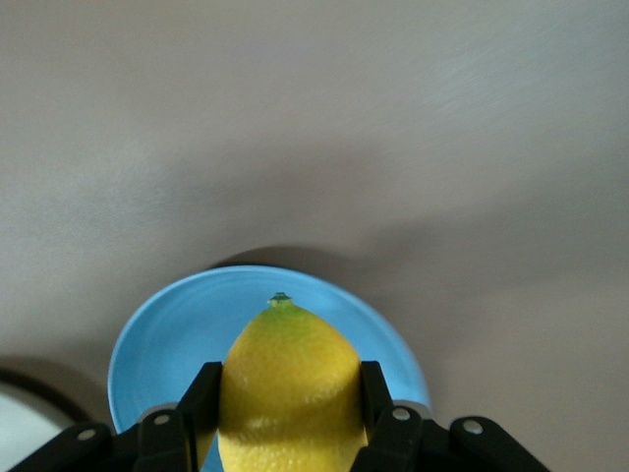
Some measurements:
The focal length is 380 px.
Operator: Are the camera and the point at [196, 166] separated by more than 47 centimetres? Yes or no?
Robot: no
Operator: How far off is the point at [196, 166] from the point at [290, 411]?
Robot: 16.2 centimetres
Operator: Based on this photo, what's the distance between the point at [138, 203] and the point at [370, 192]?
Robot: 14.8 centimetres
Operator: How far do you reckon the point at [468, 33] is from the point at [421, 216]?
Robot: 10.0 centimetres
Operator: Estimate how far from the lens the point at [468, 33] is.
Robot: 19.7 centimetres
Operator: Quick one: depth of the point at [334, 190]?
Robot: 22.7 centimetres
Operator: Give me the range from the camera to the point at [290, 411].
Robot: 12.4 centimetres
